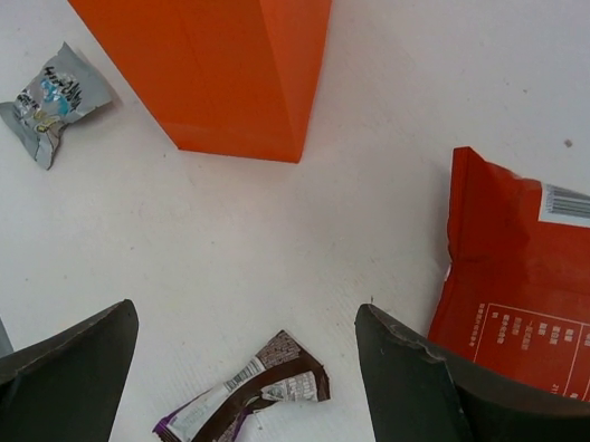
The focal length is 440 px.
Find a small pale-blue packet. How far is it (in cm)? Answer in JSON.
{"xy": [51, 103], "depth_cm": 41.4}
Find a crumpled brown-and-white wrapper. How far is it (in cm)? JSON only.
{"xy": [241, 404], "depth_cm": 30.1}
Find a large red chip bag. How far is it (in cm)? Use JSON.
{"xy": [521, 292], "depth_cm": 25.1}
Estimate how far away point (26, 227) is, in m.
0.40
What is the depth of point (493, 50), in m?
0.37
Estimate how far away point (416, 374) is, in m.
0.09
